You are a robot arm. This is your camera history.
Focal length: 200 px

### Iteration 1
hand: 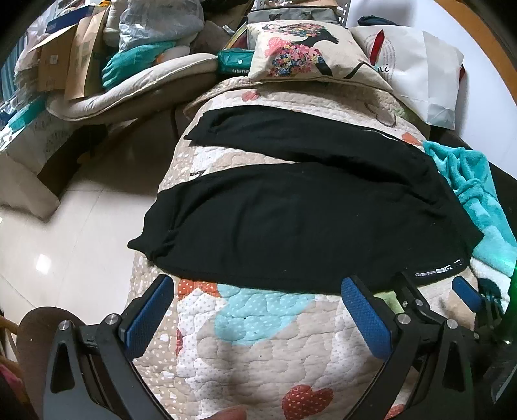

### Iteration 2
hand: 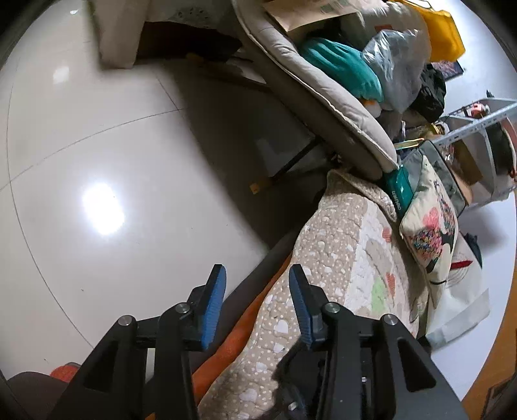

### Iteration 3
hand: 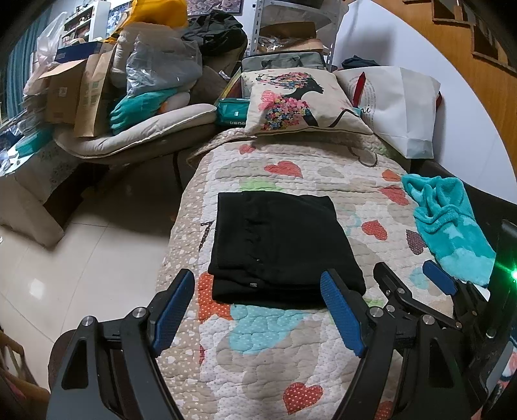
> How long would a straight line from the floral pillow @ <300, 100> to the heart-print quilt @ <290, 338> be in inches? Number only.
21.6
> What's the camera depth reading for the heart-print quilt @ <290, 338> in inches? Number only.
8.0
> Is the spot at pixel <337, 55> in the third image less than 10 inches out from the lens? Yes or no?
No.
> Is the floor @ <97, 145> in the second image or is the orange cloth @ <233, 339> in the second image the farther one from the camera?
floor
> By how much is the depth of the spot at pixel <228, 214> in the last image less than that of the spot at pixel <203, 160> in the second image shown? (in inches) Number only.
12.9
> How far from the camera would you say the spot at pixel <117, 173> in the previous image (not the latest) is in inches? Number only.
15.6
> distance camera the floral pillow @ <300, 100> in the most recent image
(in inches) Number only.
18.7
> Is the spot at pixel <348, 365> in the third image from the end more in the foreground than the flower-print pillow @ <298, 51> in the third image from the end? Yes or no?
Yes.
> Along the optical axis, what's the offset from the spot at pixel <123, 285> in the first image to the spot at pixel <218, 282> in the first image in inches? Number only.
-11.7
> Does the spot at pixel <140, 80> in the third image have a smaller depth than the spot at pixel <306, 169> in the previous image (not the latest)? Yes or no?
Yes.
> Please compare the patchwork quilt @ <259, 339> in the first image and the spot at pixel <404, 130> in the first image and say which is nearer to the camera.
patchwork quilt @ <259, 339> in the first image
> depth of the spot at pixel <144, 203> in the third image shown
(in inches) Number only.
33.8
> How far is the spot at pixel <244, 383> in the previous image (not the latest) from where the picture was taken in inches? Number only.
5.9
